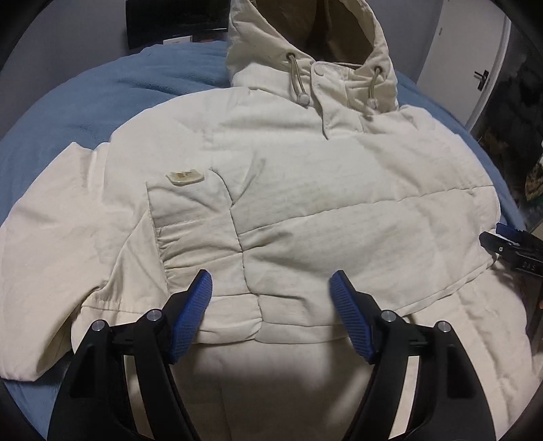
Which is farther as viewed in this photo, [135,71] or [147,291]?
[135,71]

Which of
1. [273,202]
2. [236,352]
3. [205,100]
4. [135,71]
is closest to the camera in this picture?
[236,352]

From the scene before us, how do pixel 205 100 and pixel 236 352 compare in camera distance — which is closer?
pixel 236 352

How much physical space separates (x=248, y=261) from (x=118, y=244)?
8.4 centimetres

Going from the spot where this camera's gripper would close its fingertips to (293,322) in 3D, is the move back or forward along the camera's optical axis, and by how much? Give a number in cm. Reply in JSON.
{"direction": "back", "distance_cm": 2.4}

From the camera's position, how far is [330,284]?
0.113 m

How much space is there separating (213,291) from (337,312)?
7.1 centimetres

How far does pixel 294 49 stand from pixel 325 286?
0.274 metres

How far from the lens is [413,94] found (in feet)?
1.187

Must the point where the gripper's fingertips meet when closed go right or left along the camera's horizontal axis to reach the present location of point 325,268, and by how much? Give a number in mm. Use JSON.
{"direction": "right", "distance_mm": 30}

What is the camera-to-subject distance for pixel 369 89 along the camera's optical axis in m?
0.212

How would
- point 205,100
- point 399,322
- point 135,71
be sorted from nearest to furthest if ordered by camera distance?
point 399,322, point 205,100, point 135,71

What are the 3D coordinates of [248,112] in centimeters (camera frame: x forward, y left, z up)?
(19.4, 2.4, 11.3)

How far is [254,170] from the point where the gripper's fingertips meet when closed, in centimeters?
7.2

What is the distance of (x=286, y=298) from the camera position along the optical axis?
111 mm

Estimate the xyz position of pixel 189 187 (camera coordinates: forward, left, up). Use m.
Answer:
(0.124, 0.052, 0.022)

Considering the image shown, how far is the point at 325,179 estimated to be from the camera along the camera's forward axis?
0.458 ft

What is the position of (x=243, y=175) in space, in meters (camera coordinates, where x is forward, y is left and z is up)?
(0.139, 0.019, 0.032)

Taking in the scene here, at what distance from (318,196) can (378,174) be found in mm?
67

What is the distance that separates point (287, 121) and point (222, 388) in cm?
23.0

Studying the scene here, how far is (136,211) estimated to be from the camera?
0.123 m

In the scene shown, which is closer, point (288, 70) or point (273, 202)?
point (273, 202)

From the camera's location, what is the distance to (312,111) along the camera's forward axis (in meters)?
0.216

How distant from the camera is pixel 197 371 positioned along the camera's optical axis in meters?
0.085

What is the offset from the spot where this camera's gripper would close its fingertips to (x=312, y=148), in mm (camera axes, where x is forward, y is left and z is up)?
(32, -33, 95)

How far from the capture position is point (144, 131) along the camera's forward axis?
6.72 inches

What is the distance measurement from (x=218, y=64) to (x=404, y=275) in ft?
1.510
